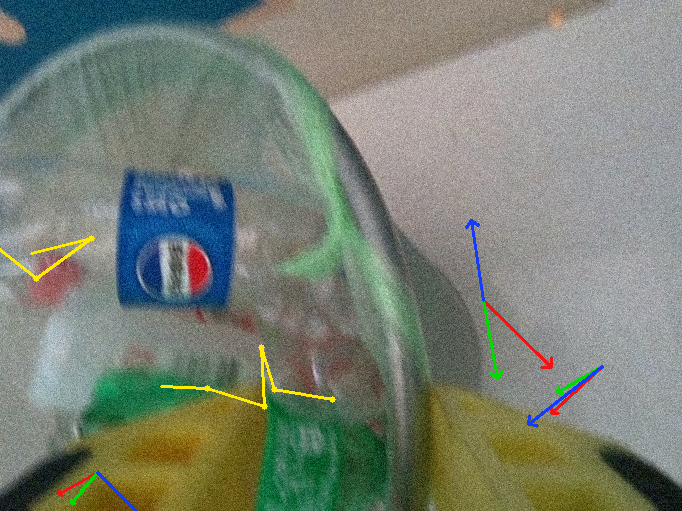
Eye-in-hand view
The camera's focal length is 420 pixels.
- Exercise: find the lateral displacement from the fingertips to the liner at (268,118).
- Left 2.4cm
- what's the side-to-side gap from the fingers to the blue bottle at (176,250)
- Left 6.2cm
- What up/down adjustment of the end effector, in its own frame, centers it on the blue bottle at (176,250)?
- Up 0.5cm
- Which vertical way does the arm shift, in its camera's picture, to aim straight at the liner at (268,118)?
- Up
